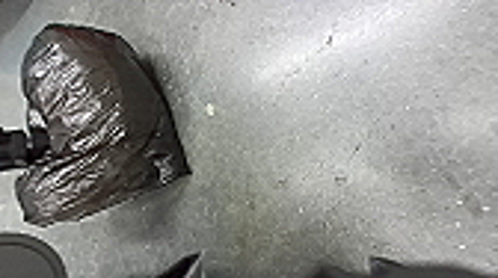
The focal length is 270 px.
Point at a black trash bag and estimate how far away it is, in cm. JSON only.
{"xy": [114, 158], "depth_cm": 40.0}
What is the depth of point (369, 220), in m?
0.320
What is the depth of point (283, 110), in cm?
38.3
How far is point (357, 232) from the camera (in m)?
0.328
